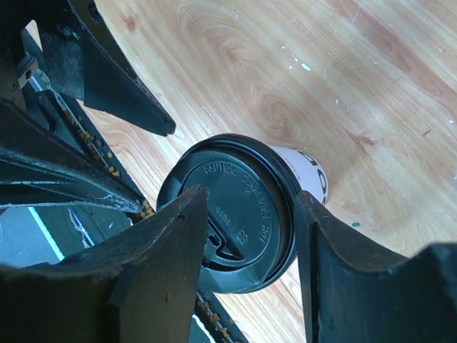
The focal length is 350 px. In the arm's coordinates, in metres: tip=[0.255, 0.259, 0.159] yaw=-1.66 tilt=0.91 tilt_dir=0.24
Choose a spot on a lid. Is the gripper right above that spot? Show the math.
Lid: pixel (232, 164)
Where the gripper would land: (271, 187)
Offset right in the image ≈ -0.021 m
Offset up in the image ≈ 0.011 m
Image right, in the arm's axes = (cos(yaw), sin(yaw)) = (cos(-1.66), sin(-1.66)) = (-0.089, -0.996)
Image up, in the arm's axes = (-sin(yaw), cos(yaw)) = (0.996, -0.089)
Move = offset right × image right + offset up × image up = -0.021 × (-0.089, -0.996) + 0.011 × (0.996, -0.089) = (0.013, 0.020) m
New position = tip + move = (0.255, 0.259) + (0.013, 0.020) = (0.268, 0.279) m
Distance to move = √(0.013² + 0.020²) = 0.024 m
Lined up (within 0.02 m)? 0.024 ≥ 0.02, so no
